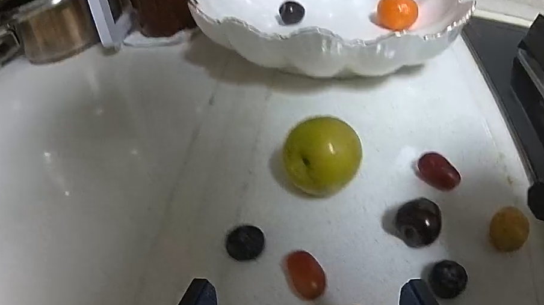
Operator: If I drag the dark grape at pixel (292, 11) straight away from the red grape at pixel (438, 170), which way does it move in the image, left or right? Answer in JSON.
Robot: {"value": "left"}
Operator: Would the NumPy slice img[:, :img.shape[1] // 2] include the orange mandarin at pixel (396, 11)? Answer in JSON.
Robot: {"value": "no"}
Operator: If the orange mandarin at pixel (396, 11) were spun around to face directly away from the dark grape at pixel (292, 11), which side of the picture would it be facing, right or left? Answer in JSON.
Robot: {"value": "right"}
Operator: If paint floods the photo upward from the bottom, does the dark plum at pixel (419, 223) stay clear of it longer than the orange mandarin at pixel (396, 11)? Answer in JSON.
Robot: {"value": "no"}
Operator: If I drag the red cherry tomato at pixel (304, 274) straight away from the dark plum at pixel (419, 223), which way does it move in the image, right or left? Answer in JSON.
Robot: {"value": "left"}
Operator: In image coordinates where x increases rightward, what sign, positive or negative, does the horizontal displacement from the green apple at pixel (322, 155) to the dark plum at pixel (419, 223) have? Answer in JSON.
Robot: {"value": "positive"}
